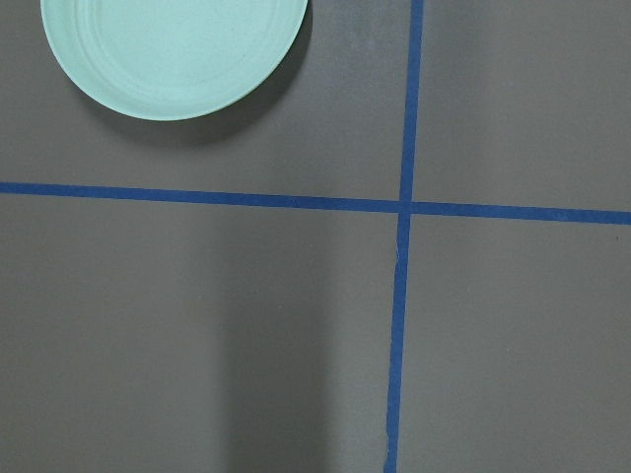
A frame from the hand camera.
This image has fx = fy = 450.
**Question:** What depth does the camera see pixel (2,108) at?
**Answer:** Pixel (2,108) appears at a camera distance of 41.5 centimetres.

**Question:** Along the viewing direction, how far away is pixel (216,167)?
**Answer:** Seen from the camera, pixel (216,167) lies at a depth of 39.4 centimetres.

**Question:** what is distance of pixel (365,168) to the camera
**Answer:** From the viewpoint of this photo, pixel (365,168) is 38.1 centimetres away.

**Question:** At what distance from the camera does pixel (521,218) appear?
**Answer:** Pixel (521,218) is at a depth of 36.8 centimetres.

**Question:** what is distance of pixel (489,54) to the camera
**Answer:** The z-distance from the camera to pixel (489,54) is 37.3 centimetres.

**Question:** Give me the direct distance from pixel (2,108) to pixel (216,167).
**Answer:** The estimated distance from pixel (216,167) to pixel (2,108) is 21.1 centimetres.

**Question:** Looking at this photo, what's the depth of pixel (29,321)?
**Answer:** The z-distance from the camera to pixel (29,321) is 40.7 centimetres.

